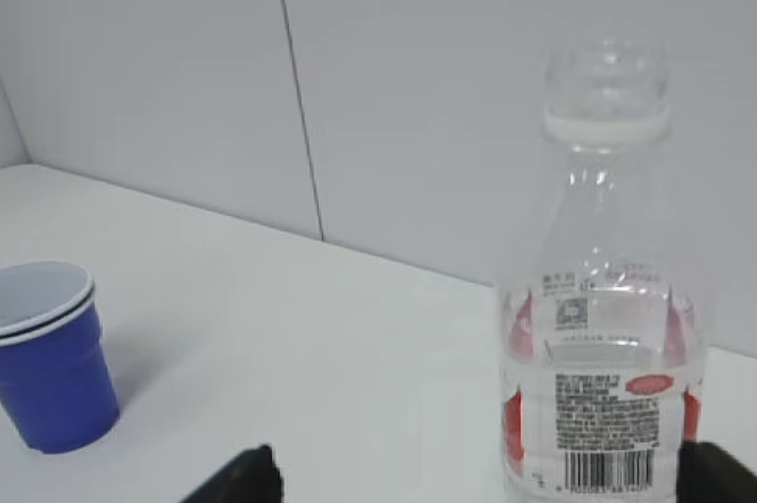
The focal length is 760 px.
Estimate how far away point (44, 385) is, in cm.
37.9
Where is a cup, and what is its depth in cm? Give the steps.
Location: (45, 371)
Endpoints: (24, 264), (62, 452)
Apparent span = sqrt((62 - 24)^2 + (452 - 264)^2) = 192 px
Actual span: about 10.3 cm
Depth = focal length * actual span / apparent span = 760 * 10.3 / 192 = 40.8 cm
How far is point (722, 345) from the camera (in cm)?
44.5
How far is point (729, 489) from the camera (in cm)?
9.9
